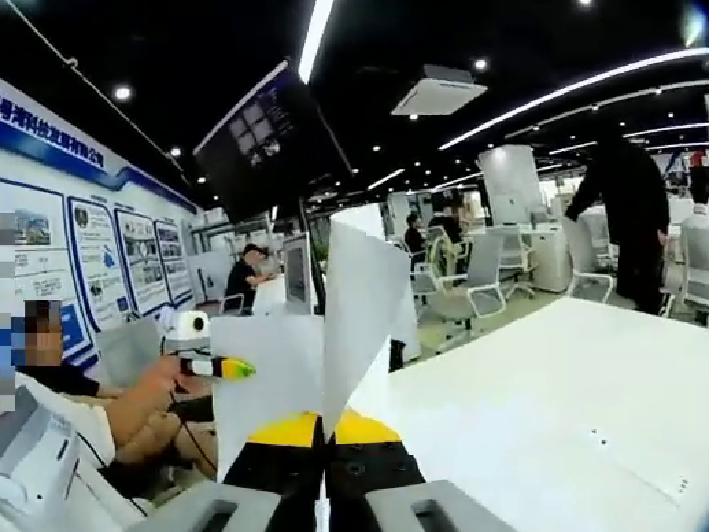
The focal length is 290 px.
Between the surface at (x=228, y=262) and the surface at (x=154, y=331), the object deeper in the scene is the surface at (x=228, y=262).
The range from the camera to the surface at (x=231, y=239) is 4.63 meters.
Along the camera's viewing axis, the surface at (x=551, y=140) is 4.77 meters out.
For the surface at (x=534, y=461) versus the surface at (x=265, y=254), the deeper object is the surface at (x=265, y=254).
The camera sees the surface at (x=166, y=488) at a depth of 0.86 meters.
The vector from the surface at (x=265, y=254) to the surface at (x=166, y=488) has a length of 3.26 meters.
